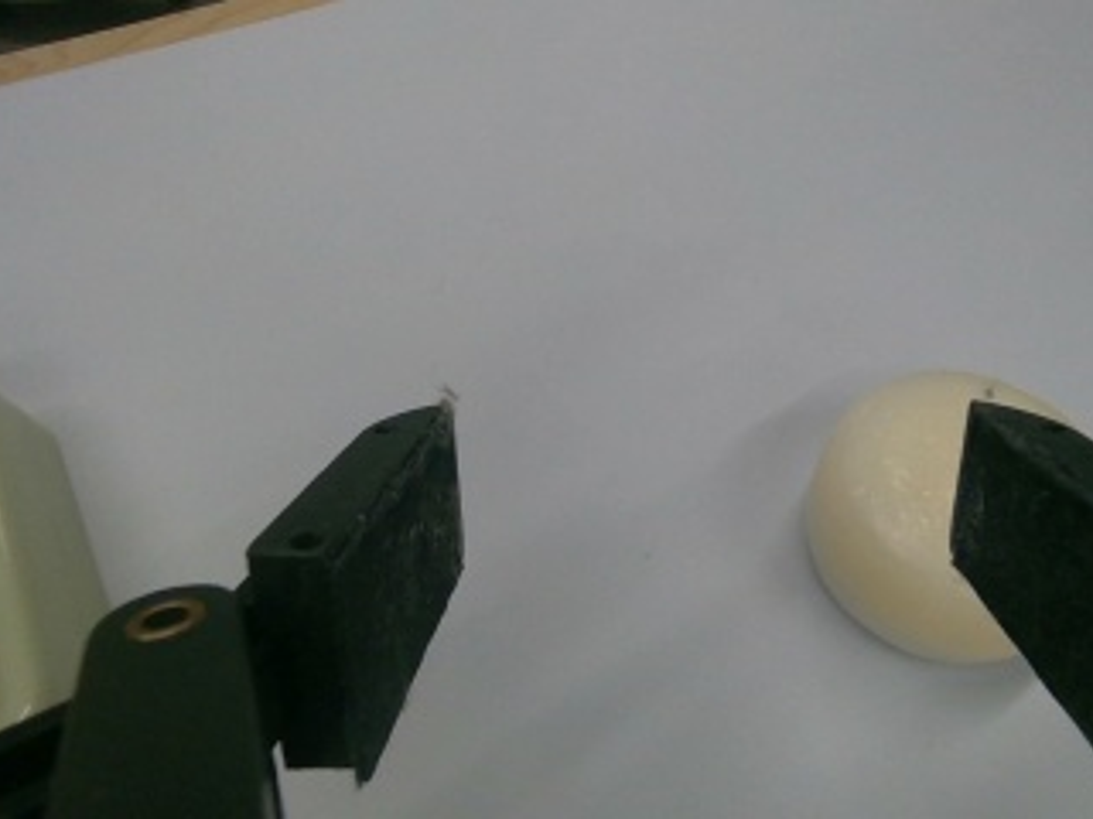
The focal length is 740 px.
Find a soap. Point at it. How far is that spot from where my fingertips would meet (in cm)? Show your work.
Where the fingertips would meet: at (695, 459), depth ≈ 11.4 cm
Soap: at (886, 479), depth ≈ 15.9 cm
Forward = object depth − fingertip depth = 15.9 − 11.4 = 4.5 cm
Right of the fingertips ≈ 4.5 cm
Down from the fingertips ≈ 0.7 cm
Distance = √(forward² + right² + down²) = √(4.5² + 4.5² + 0.7²) = 6.4 cm
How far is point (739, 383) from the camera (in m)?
0.220
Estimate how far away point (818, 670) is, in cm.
17.1
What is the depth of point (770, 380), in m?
0.221
